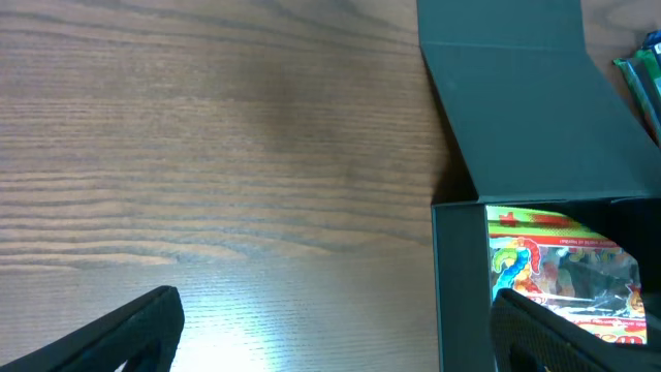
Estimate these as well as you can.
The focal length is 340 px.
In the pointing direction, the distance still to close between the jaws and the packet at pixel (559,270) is 16.6 cm.
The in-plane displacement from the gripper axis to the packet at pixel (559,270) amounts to 20.5 cm right and 12.8 cm down.
